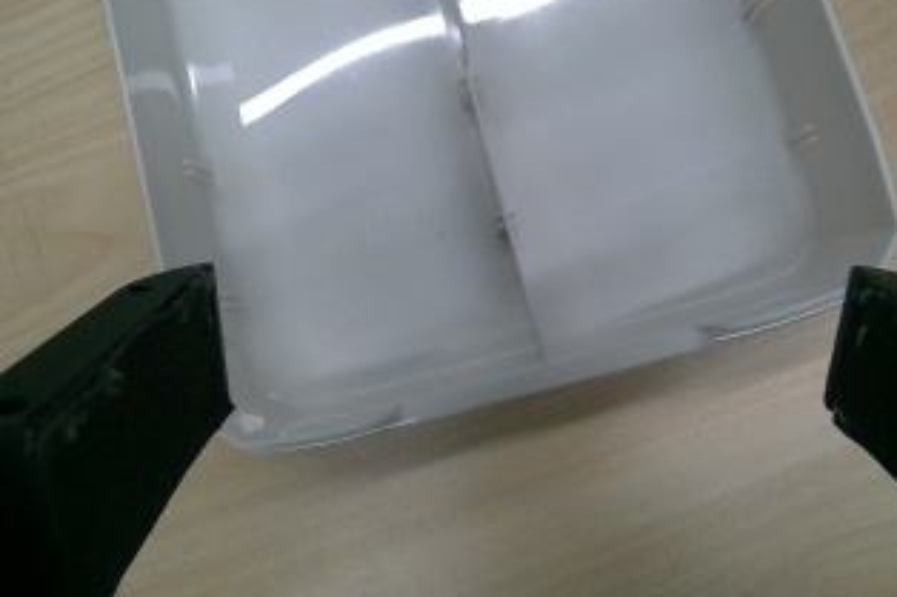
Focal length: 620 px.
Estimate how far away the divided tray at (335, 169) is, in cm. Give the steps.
Actual size: about 20.0 cm
Edge pixels: (145, 191), (841, 40)
Apparent size = sqrt((841 - 145)^2 + (191 - 40)^2) = 712 px
Distance from the camera = focal length * actual size / apparent size = 620 * 20.0 / 712 = 17.4 cm
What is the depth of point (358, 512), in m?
0.17
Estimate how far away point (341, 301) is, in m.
0.18
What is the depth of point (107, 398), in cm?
6.7
